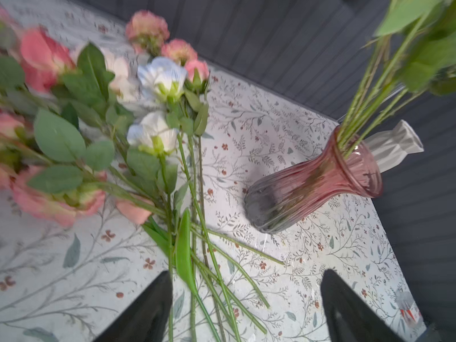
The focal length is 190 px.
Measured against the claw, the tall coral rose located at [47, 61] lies left.
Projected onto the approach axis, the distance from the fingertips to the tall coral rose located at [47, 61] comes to twenty-three centimetres.
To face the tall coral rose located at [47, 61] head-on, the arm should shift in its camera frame up.
